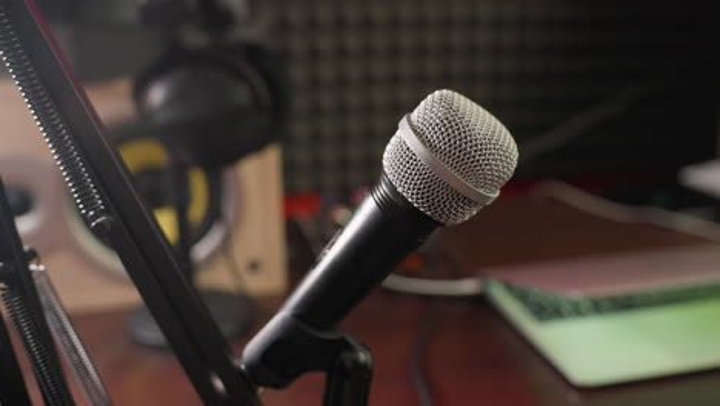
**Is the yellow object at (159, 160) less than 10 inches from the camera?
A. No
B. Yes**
A

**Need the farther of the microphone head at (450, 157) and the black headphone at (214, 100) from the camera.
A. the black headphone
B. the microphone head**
A

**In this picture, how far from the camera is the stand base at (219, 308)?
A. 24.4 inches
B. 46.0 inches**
A

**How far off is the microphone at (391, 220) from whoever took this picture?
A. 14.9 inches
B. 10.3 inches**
A

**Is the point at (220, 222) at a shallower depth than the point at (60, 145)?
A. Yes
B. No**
B

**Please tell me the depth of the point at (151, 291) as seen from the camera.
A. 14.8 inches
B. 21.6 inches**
A

